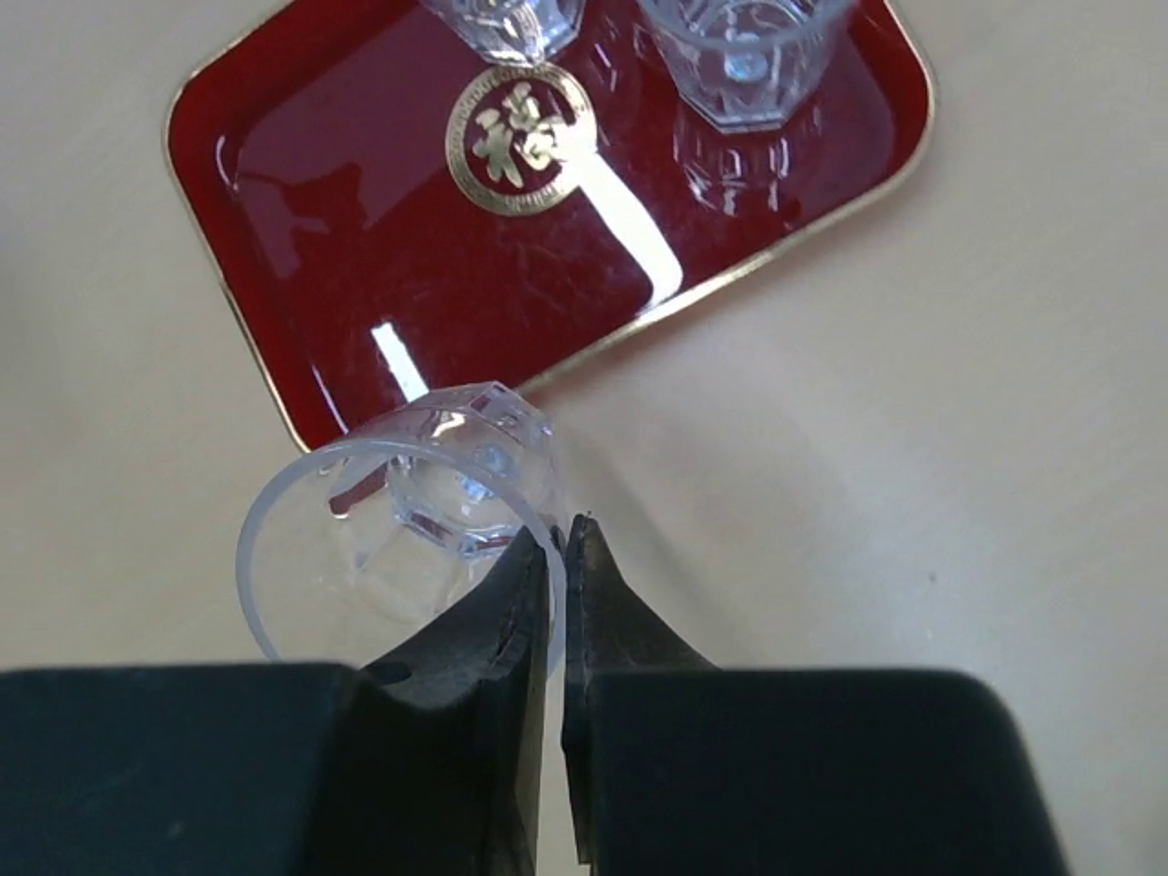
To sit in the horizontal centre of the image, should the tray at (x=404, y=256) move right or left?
Right.
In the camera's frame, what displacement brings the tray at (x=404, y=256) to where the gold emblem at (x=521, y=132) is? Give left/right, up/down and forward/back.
4.4 cm to the right, 4.1 cm up and 1.1 cm back.
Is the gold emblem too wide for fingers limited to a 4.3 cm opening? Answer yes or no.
Yes.
